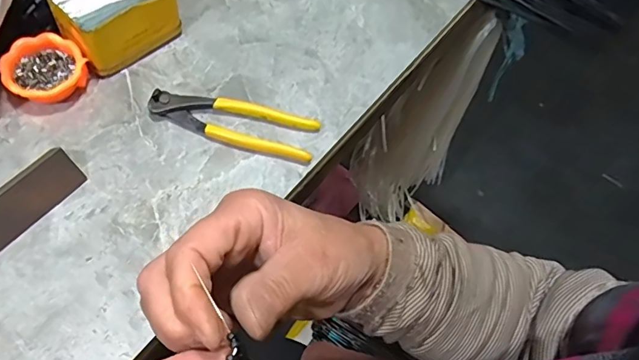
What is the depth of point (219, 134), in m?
0.464
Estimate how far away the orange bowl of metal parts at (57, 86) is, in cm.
47.6
